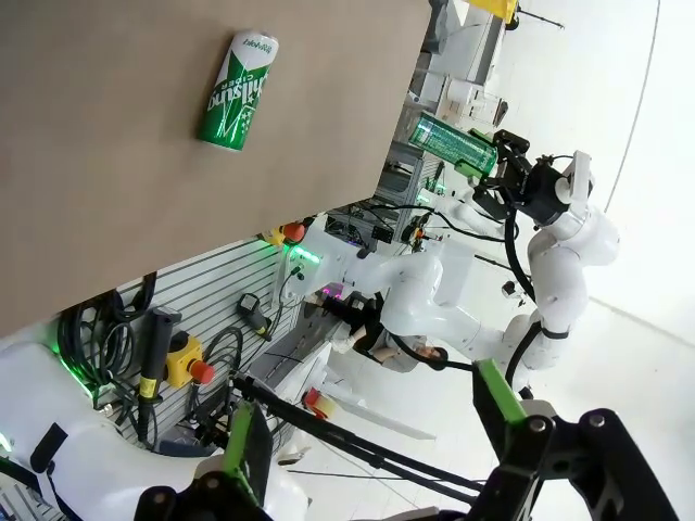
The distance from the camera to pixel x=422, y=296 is 0.93 m.
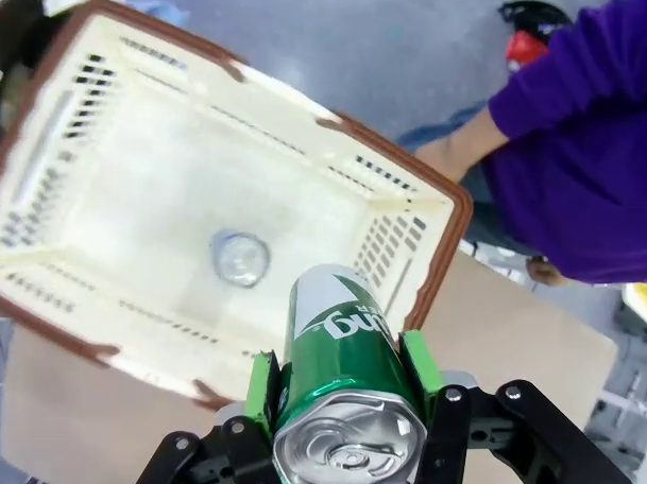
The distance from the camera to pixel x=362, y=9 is 1.31 m.
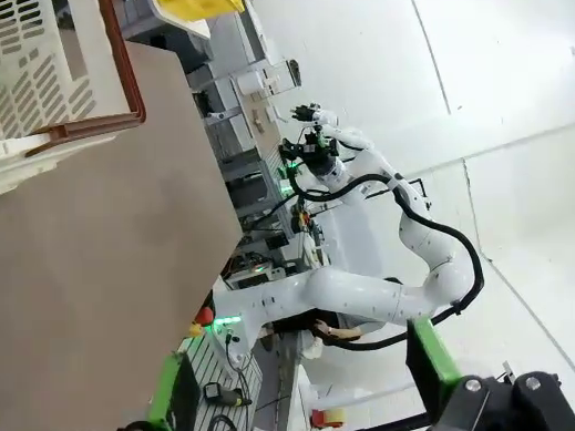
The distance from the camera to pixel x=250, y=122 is 2.67 m.
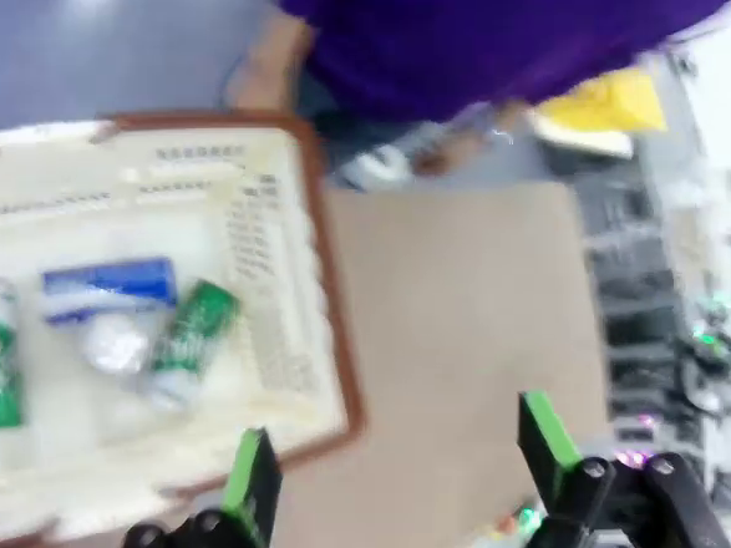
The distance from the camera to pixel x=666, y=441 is 2.17 m.
